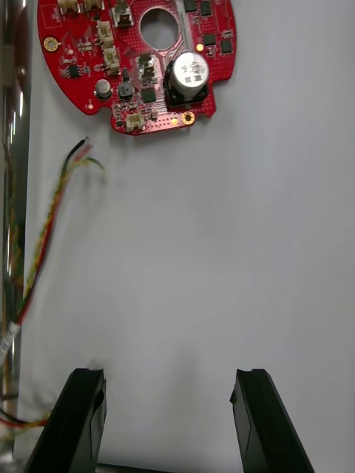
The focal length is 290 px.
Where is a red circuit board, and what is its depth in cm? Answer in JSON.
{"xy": [62, 40], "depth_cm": 12.9}
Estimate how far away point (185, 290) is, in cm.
16.0
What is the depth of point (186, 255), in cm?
15.8
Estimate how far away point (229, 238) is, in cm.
15.6
